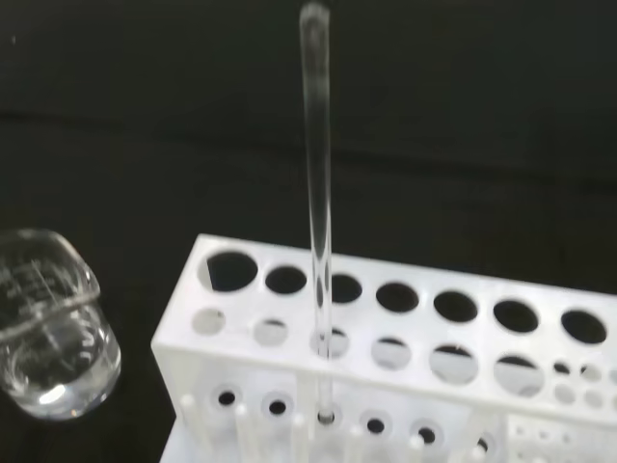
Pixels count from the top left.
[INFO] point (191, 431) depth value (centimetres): 30
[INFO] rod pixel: (318, 193)
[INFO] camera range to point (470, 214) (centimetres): 45
